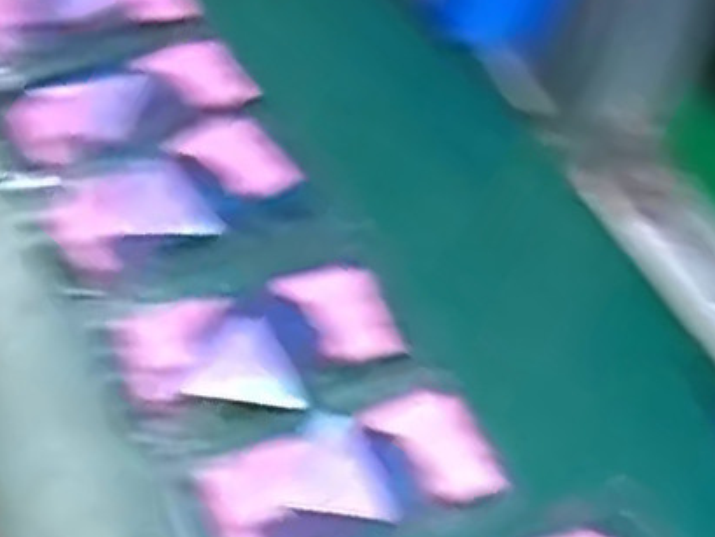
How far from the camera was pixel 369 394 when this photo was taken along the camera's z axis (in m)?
0.488

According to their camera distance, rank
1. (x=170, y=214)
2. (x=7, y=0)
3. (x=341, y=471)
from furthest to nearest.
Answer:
(x=7, y=0), (x=170, y=214), (x=341, y=471)

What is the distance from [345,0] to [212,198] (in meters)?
0.153

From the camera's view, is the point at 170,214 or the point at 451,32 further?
the point at 451,32

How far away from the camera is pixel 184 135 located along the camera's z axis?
561 mm

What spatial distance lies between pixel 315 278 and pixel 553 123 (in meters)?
0.147

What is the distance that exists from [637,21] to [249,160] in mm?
172

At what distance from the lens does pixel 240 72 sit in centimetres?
59.1

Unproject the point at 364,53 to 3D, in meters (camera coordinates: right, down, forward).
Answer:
(0.003, -0.104, 0.611)

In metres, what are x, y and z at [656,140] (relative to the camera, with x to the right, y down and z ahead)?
(0.128, -0.055, 0.560)

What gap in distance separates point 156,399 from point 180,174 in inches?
4.60

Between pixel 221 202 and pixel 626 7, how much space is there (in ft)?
0.605

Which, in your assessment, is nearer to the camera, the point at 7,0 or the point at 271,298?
the point at 271,298

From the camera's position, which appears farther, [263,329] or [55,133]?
[55,133]

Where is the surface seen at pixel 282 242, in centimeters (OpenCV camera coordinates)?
(-3.2, -1.1, 53.4)

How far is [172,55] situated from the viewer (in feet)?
1.941

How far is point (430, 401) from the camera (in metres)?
0.478

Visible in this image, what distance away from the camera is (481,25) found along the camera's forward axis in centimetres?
61.4

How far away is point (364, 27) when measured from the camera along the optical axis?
0.626 meters

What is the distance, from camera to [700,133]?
1.879 ft

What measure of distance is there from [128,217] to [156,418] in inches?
4.10

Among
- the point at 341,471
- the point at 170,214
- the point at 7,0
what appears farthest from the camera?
the point at 7,0

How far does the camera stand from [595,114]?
55.4 cm
